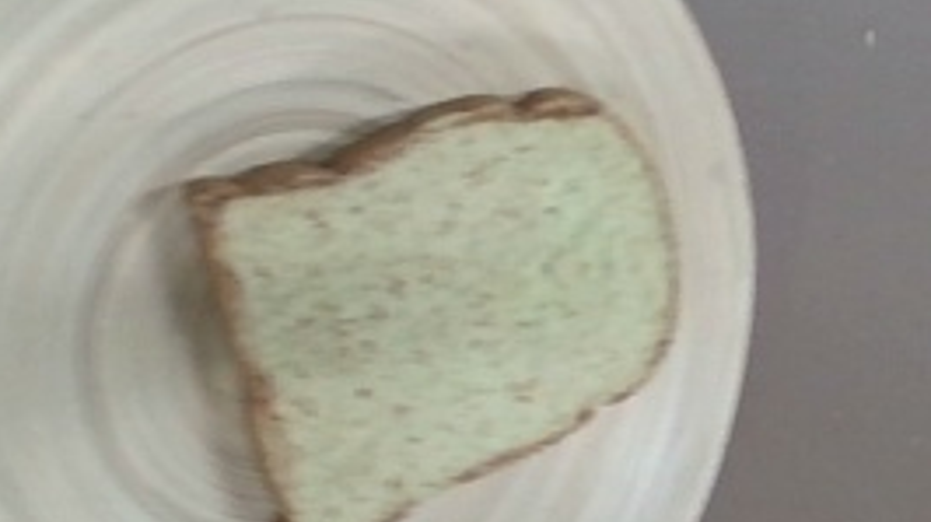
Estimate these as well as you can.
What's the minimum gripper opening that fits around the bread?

14.1 cm.

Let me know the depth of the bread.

39.8 cm.

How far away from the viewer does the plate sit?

35.2 cm.

